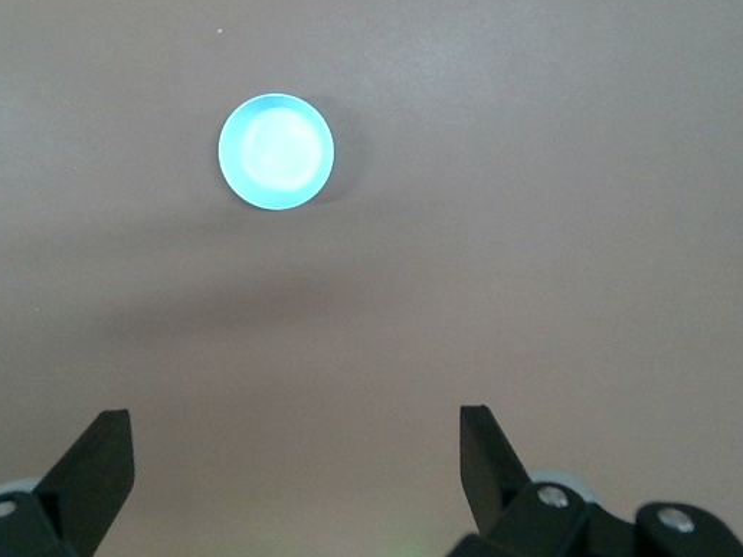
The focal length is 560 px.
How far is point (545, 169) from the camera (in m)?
0.596
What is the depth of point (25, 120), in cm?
61.4
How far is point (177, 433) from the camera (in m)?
0.657
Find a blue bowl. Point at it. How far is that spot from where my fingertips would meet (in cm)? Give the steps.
Where the fingertips would meet: at (296, 416), depth ~ 16.4 cm
Blue bowl: at (277, 140), depth ~ 59.6 cm
Ahead = object depth - fingertip depth = 59.6 - 16.4 = 43.2 cm
Right of the fingertips ~ -4.9 cm
Down from the fingertips ~ -13.8 cm
Straight-line distance = sqrt(ahead**2 + right**2 + down**2) = sqrt(43.2**2 + (-4.9)**2 + (-13.8)**2) = 45.6 cm
